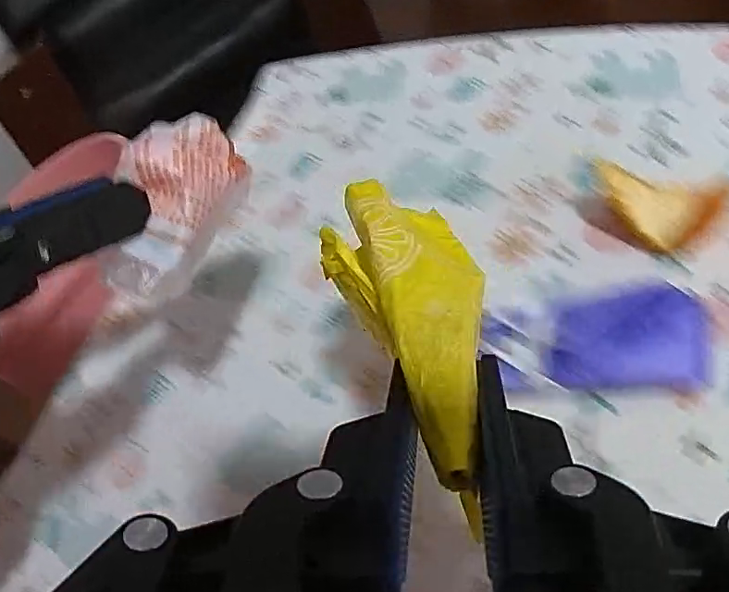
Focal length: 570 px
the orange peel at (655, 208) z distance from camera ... 21 centimetres
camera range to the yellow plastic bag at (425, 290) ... 13 centimetres
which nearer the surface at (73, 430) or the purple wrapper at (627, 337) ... the purple wrapper at (627, 337)
